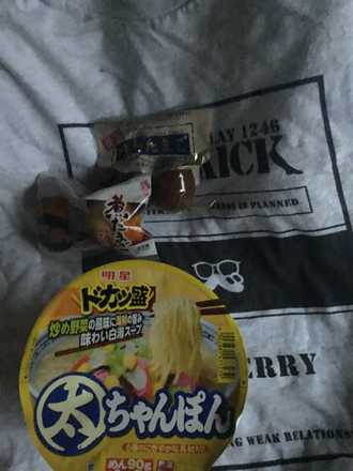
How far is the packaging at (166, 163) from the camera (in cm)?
37.2
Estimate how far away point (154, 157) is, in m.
0.357
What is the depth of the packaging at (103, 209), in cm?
35.0
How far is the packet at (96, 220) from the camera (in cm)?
35.0
